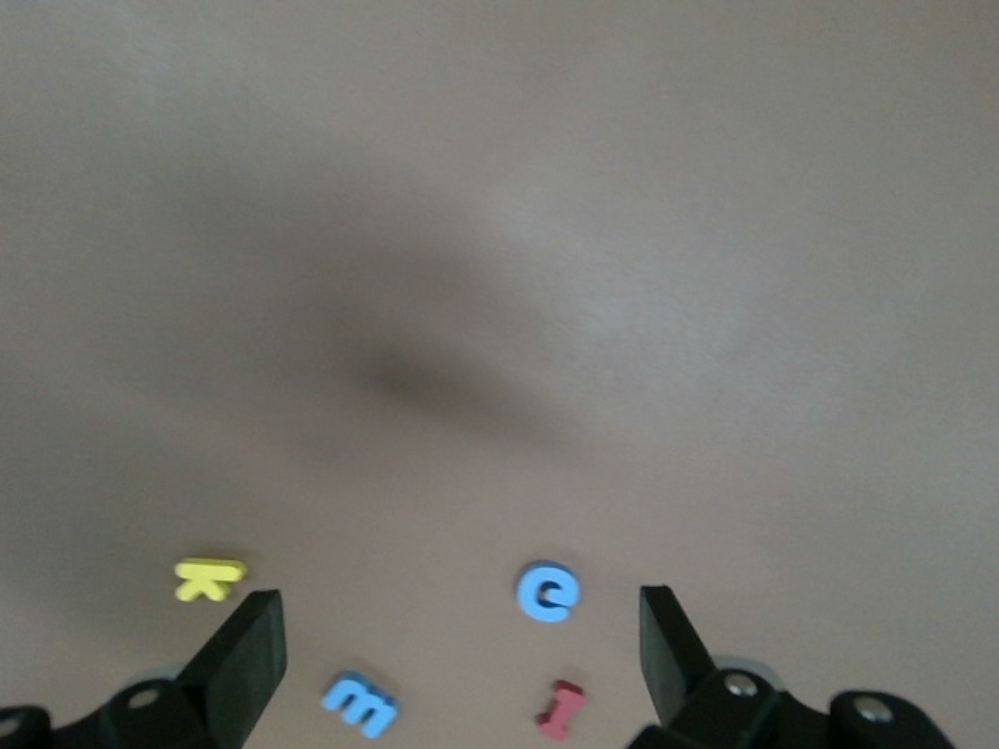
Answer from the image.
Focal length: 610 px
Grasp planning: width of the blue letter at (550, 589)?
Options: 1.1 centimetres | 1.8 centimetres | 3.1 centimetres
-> 3.1 centimetres
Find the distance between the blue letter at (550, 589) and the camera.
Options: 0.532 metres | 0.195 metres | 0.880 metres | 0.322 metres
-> 0.322 metres
